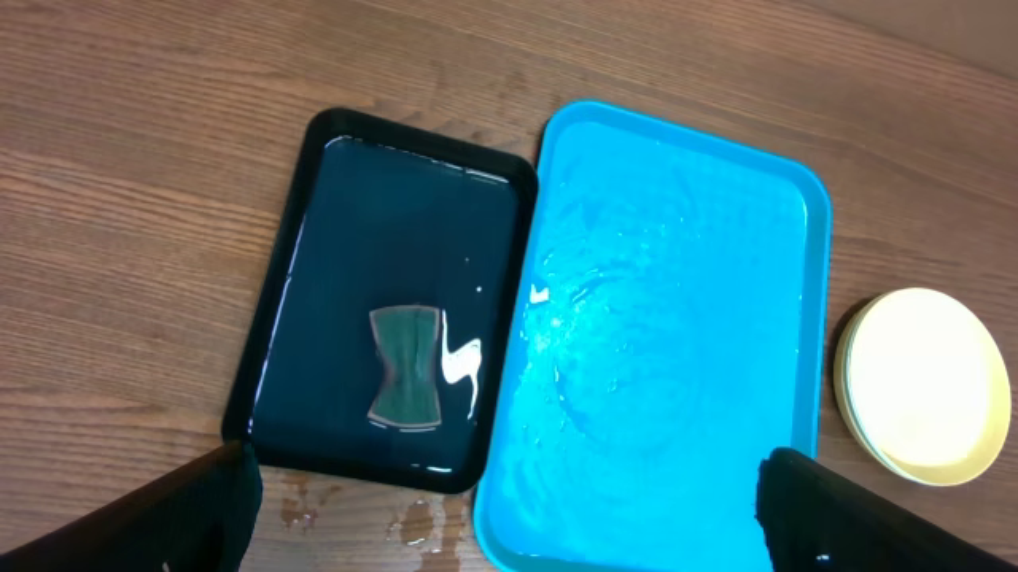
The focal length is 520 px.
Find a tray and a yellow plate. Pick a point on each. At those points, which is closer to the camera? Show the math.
Tray: pixel (659, 390), depth ~ 45.9 cm
Yellow plate: pixel (920, 374), depth ~ 51.1 cm
Compare the depths: 45.9 < 51.1
Answer: tray
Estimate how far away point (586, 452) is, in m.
0.436
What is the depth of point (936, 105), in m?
0.593
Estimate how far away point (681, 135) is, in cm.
49.4
